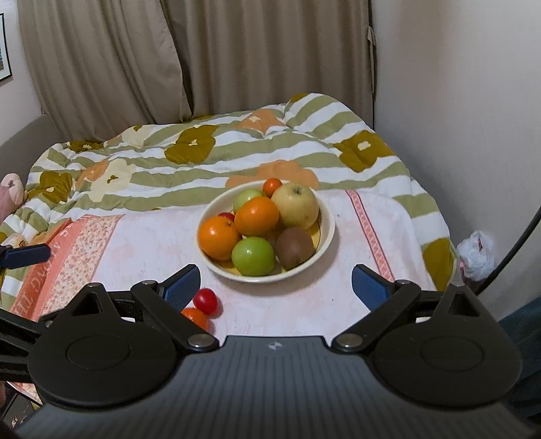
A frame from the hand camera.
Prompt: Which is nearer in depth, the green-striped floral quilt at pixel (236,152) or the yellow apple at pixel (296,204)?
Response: The yellow apple

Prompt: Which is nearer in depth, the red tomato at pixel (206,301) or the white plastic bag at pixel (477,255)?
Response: The red tomato

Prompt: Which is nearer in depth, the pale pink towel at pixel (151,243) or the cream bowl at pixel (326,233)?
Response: The cream bowl

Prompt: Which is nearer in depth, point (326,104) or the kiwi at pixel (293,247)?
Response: The kiwi at pixel (293,247)

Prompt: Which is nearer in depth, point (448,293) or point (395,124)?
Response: Point (448,293)

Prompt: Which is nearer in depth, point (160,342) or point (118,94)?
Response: Point (160,342)

